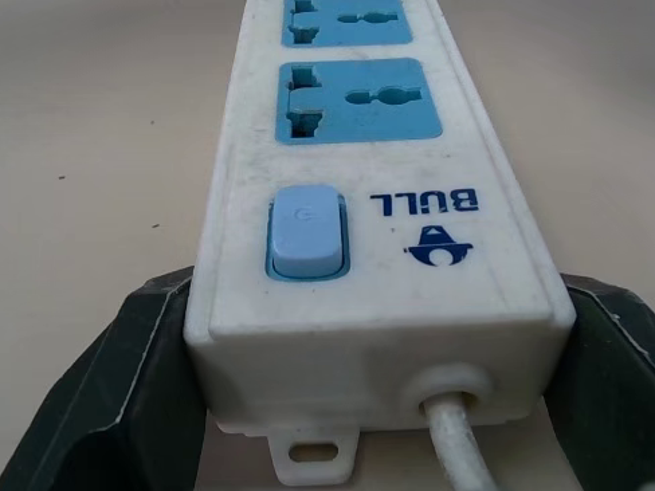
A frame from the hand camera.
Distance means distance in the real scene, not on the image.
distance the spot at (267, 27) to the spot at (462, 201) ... 8.1 cm
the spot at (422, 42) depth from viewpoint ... 13.1 cm
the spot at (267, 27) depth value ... 13.9 cm
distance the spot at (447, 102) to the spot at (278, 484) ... 8.3 cm
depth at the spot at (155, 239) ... 13.5 cm
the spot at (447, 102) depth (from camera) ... 11.2 cm
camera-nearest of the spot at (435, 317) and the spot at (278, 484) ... The spot at (435, 317)
